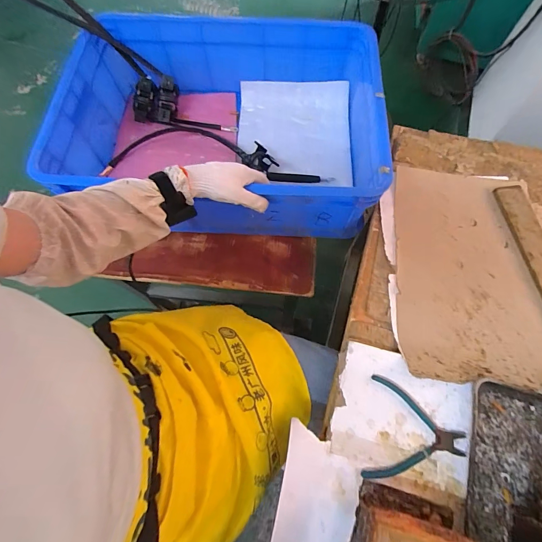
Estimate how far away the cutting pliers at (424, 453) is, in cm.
46.8
